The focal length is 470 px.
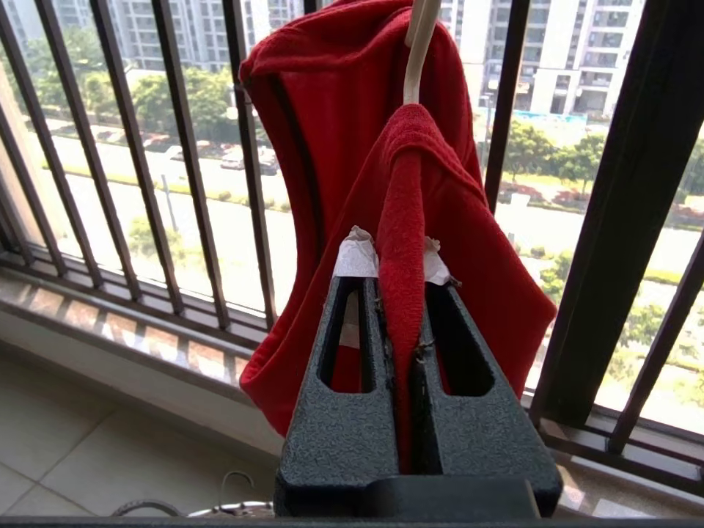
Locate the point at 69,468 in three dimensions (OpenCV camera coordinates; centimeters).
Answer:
(-68.1, 49.3, 113.1)

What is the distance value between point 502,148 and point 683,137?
0.199 m

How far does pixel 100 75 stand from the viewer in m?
0.867

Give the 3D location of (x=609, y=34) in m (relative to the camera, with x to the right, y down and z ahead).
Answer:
(0.290, -0.259, 0.533)

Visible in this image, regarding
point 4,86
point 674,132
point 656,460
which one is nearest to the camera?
point 674,132

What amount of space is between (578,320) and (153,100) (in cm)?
79.1

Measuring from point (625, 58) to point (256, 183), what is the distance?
557mm

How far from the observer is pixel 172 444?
1.186 m

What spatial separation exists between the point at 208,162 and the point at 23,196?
69.0 cm

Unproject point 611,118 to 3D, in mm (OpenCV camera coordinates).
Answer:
(319, -179, 584)

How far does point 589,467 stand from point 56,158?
1216 mm

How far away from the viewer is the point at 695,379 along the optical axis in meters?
0.694

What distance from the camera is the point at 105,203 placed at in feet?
3.363

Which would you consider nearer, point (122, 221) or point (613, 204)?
point (613, 204)

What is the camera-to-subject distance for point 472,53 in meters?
0.589

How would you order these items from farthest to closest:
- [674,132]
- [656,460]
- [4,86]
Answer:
[4,86], [656,460], [674,132]

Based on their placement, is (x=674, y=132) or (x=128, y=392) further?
(x=128, y=392)

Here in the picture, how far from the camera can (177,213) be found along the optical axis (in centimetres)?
97.0

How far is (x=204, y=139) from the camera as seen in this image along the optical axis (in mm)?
838

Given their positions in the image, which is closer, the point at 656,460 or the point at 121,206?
the point at 656,460

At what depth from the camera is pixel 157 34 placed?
29.87 inches

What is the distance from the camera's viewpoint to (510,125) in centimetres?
61.7

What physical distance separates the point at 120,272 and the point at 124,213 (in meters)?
0.186
